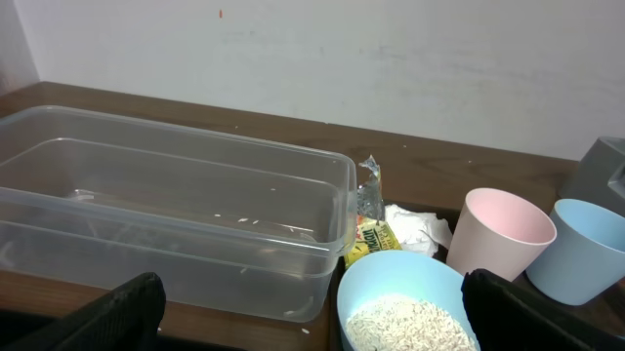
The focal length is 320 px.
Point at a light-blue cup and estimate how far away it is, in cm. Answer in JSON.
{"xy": [578, 267], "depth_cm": 27.9}
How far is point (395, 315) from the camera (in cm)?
26.3
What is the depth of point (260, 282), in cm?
23.1
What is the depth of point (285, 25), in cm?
53.0
